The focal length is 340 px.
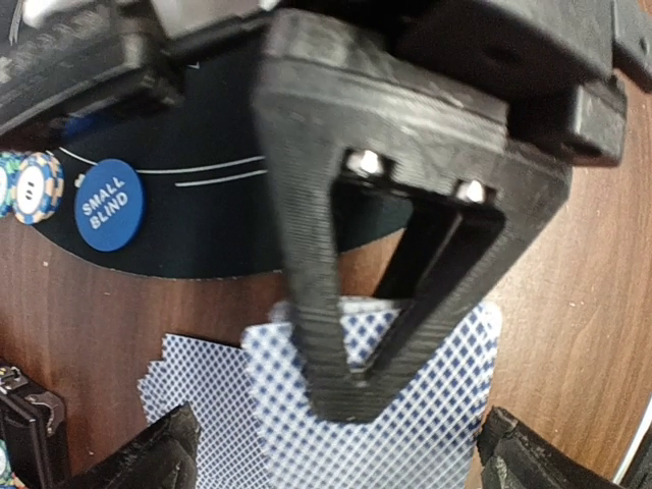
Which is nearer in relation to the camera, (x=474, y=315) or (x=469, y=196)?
(x=469, y=196)

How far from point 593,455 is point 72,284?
346mm

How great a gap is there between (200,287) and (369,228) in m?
0.086

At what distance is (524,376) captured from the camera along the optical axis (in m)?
0.156

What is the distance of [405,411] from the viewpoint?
85mm

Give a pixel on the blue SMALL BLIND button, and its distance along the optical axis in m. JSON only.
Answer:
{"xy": [108, 204], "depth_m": 0.150}

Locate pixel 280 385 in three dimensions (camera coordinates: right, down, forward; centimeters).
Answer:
(-1.3, 3.2, 7.9)

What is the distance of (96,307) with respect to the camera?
16.0 cm

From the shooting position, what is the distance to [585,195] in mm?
150

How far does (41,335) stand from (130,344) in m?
0.080

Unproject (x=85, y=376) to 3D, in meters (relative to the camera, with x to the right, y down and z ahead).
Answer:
(-0.153, 0.074, 0.163)

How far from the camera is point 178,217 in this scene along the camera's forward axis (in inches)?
6.05

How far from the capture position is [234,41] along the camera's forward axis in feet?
0.203

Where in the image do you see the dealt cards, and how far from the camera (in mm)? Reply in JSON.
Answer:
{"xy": [438, 428], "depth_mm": 86}

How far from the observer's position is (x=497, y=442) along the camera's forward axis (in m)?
0.079

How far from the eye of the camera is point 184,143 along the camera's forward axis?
15.2 cm

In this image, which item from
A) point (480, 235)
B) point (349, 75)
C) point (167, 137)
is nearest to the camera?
point (349, 75)

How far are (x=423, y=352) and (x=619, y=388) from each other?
0.619ft

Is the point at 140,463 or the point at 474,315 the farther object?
the point at 474,315
